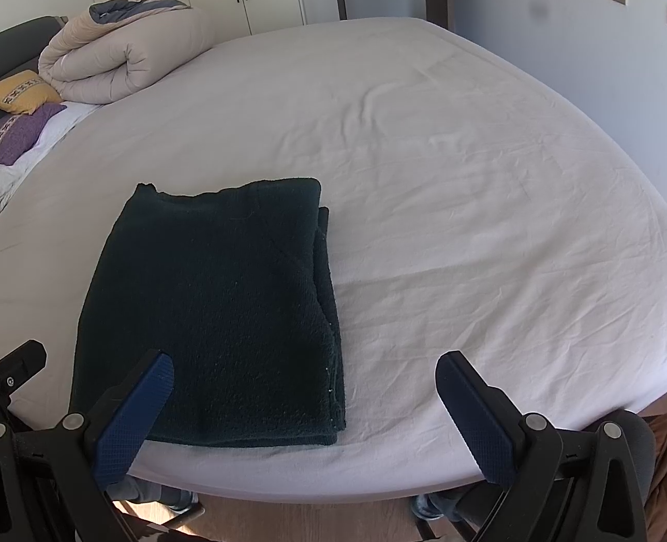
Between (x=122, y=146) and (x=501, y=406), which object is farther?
(x=122, y=146)

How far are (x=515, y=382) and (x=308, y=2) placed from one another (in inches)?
103.43

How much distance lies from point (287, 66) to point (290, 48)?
23.3 centimetres

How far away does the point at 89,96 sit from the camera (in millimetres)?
876

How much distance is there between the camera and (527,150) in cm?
35.8

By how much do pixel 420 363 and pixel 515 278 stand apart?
120 millimetres

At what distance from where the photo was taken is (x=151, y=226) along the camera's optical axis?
31.0 cm

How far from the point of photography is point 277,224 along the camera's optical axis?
0.29 meters

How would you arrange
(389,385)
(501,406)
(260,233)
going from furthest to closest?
(260,233)
(389,385)
(501,406)

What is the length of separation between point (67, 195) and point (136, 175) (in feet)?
0.64

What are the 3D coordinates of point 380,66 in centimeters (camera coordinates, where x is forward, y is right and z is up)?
(60.5, 11.6, 45.6)

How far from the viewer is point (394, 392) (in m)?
0.21

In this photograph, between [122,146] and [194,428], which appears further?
[122,146]

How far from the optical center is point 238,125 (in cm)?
48.3

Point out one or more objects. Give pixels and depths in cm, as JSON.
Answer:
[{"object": "white bed sheet", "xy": [469, 187], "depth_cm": 32.2}, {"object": "dark green knitted garment", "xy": [220, 322], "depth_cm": 23.0}]

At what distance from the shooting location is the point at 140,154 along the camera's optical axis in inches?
19.06

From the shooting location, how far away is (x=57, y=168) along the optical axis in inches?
21.89

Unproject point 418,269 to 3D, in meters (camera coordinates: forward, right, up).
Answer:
(0.267, 0.073, 0.001)
